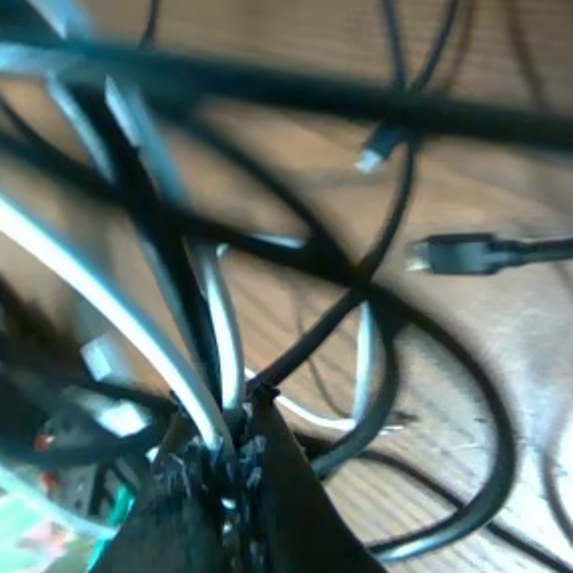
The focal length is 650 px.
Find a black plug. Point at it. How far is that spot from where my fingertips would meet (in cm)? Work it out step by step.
Where the fingertips would meet: at (209, 454), depth: about 9.5 cm
Black plug: at (453, 255), depth: about 22.9 cm
Forward = object depth - fingertip depth = 22.9 - 9.5 = 13.4 cm
Right of the fingertips: about 8.6 cm
Down from the fingertips: about -2.1 cm
Distance = sqrt(forward^2 + right^2 + down^2) = sqrt(13.4^2 + 8.6^2 + (-2.1)^2) = 16.1 cm
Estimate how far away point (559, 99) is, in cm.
20.6
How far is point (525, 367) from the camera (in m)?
0.211
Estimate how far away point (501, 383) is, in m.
0.217
